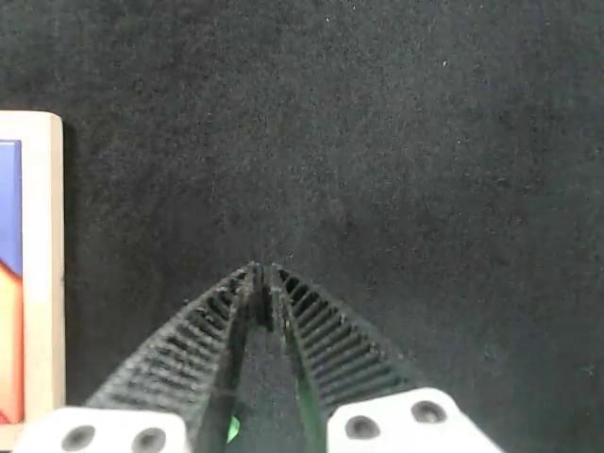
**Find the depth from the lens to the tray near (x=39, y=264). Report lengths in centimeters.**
15.4

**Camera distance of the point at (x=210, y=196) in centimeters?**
16.3

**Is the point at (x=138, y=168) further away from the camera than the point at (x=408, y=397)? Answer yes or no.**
yes

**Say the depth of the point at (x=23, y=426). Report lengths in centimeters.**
15.3

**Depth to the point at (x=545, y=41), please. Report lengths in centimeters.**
16.9

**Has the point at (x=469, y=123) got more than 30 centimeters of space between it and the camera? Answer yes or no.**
no

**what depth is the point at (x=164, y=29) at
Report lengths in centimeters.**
16.3

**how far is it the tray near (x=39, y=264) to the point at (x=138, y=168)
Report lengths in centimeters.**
4.9

